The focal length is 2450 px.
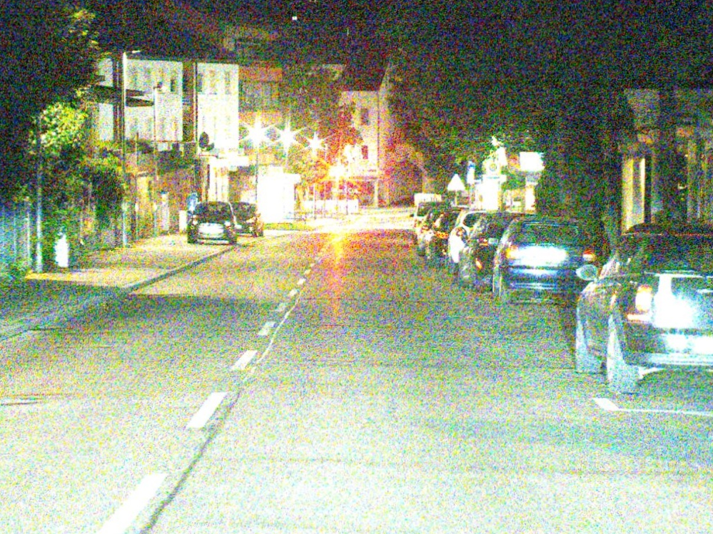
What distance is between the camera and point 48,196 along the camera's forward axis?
165 ft

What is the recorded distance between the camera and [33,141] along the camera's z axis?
145ft

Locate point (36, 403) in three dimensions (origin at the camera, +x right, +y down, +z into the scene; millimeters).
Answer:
(-2490, 1059, 19026)

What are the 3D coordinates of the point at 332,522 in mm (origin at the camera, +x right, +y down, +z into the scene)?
(-113, 1214, 11731)

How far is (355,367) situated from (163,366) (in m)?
1.90

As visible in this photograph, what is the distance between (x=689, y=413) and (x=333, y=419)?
3.11 meters

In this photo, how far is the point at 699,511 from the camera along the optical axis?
12.6 m

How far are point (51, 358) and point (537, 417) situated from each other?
342 inches

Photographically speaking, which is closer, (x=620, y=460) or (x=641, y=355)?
(x=620, y=460)

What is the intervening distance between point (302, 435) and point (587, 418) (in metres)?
2.80

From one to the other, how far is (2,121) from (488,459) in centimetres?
2297

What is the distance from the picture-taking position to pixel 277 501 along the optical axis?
1258 cm

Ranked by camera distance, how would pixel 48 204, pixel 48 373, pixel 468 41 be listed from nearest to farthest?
pixel 48 373 < pixel 48 204 < pixel 468 41

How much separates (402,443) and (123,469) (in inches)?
95.2

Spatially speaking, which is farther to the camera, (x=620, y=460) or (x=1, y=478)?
(x=620, y=460)

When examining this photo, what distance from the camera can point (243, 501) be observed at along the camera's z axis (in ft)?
41.0

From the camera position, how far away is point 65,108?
1669 inches

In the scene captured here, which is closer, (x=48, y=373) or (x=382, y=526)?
(x=382, y=526)

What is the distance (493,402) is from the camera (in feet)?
63.5

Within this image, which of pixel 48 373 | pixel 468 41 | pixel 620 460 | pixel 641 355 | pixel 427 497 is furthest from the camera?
pixel 468 41

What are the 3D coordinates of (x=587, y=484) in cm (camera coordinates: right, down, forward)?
(129, 121, 1366)

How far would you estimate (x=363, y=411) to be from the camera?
18.4 metres

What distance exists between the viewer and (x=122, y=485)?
43.8 feet
